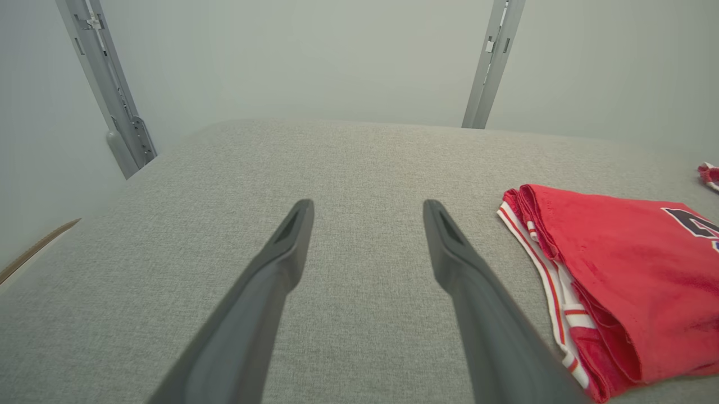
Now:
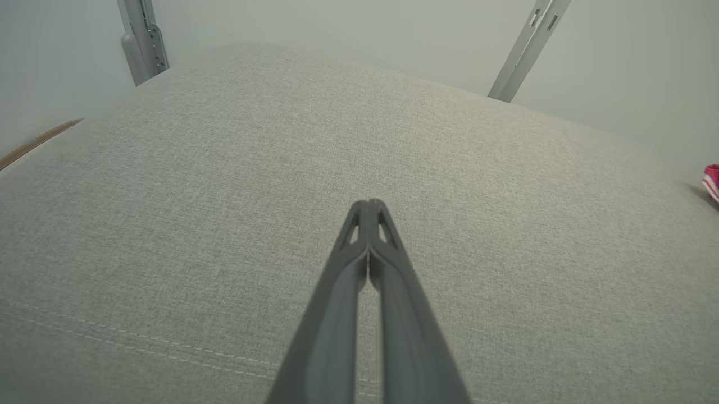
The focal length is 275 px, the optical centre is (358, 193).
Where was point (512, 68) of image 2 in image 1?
[479, 93]
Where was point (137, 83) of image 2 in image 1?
[127, 176]
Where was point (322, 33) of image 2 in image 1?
[294, 96]
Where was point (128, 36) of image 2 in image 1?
[112, 133]
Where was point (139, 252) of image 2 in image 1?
[118, 374]
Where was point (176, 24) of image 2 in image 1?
[158, 113]
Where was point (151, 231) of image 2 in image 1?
[129, 348]
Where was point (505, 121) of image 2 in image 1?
[478, 151]
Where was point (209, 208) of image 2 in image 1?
[186, 311]
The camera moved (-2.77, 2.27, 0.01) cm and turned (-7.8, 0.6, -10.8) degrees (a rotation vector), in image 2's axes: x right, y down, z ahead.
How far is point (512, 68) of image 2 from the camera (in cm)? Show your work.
In image 1: (479, 93)
Lens distortion: small
With the camera's turn undone = (479, 93) rotated by (7.8, -0.6, 10.8) degrees = (503, 75)
Parallax in x = 503 − 512 = -9 px, too small to triangulate
Depth ≈ 72.5 cm
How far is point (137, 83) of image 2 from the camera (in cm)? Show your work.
In image 1: (127, 176)
Lens distortion: too large to triangulate
Depth ≈ 70.5 cm
